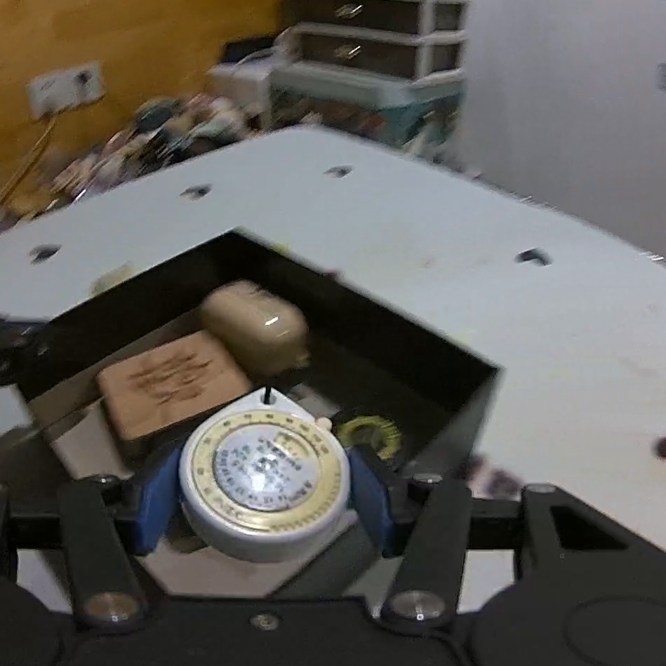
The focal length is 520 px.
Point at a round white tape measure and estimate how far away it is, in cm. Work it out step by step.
Position in the image: (263, 478)
Endpoints: (206, 542), (316, 422)
Apparent span = sqrt((316 - 206)^2 + (542 - 422)^2) = 163 px
Actual span: about 4.0 cm
Distance from the camera = focal length * actual span / apparent span = 520 * 4.0 / 163 = 12.8 cm
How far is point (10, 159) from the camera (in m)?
0.993
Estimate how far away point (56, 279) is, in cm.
43.0
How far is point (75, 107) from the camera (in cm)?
103.7
